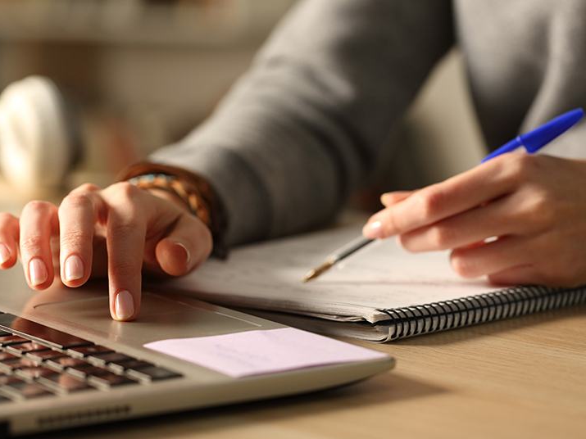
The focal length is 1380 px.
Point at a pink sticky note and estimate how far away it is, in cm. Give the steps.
Location: (262, 350)
Endpoints: (144, 346), (387, 355)
Apparent size = √((387 - 144)² + (355 - 346)²) = 243 px
Real size ≈ 9.0 cm
Distance = focal length × real size / apparent size = 1380 × 9.0 / 243 = 51.1 cm
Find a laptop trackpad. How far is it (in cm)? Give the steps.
Location: (147, 320)
Endpoints: (33, 312), (267, 322)
Apparent size = √((267 - 33)² + (322 - 312)²) = 234 px
Real size ≈ 9.6 cm
Distance = focal length × real size / apparent size = 1380 × 9.6 / 234 = 56.6 cm
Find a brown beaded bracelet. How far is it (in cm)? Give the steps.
Location: (184, 192)
Endpoints: (139, 162), (224, 225)
Apparent size = √((224 - 139)² + (225 - 162)²) = 106 px
Real size ≈ 5.8 cm
Distance = focal length × real size / apparent size = 1380 × 5.8 / 106 = 75.5 cm
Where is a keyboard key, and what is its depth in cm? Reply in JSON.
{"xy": [38, 332], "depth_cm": 53.5}
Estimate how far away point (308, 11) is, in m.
0.94
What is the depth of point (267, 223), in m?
0.83
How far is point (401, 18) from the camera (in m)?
0.92
